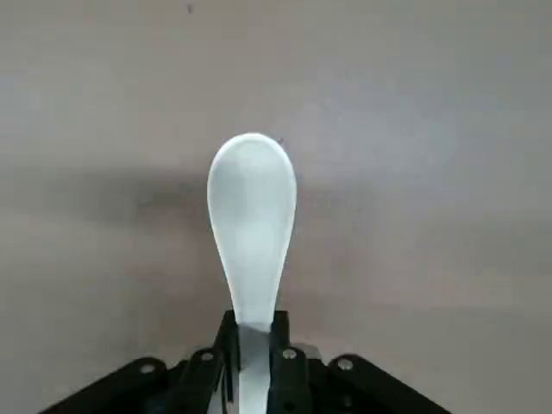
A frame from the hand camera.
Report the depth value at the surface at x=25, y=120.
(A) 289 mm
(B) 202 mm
B
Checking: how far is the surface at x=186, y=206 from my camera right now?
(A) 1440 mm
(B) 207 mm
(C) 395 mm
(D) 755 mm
B
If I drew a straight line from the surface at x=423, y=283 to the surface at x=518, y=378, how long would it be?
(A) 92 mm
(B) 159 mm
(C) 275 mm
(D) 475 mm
A
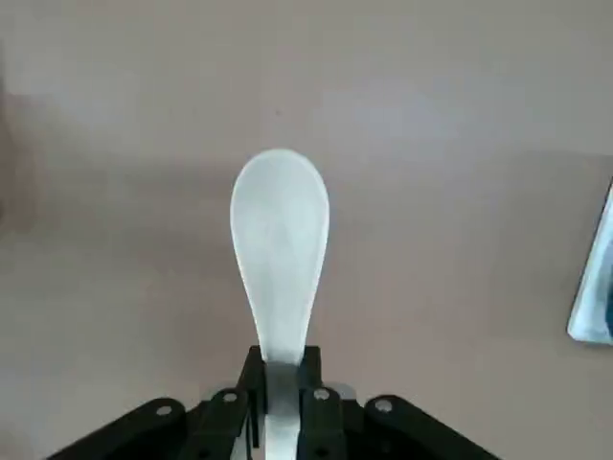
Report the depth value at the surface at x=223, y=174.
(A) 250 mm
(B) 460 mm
B
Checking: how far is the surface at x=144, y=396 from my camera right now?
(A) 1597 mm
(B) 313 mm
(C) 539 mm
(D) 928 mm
C
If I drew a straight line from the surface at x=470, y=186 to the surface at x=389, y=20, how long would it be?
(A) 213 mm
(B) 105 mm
A
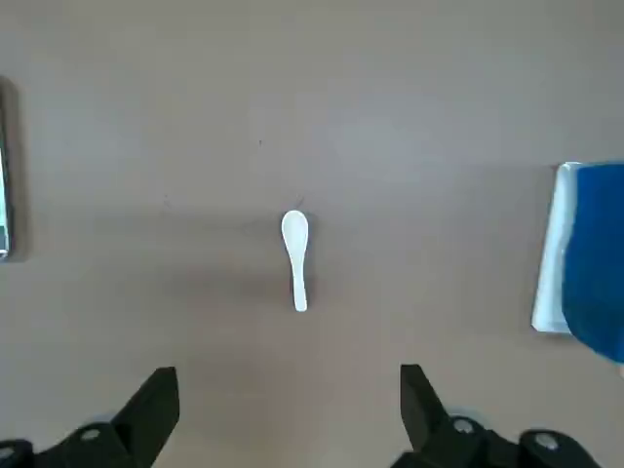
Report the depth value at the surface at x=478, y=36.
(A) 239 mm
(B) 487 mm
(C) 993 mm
B
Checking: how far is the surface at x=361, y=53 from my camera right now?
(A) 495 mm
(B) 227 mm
A
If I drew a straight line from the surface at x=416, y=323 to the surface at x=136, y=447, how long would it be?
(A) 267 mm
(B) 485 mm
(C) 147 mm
B
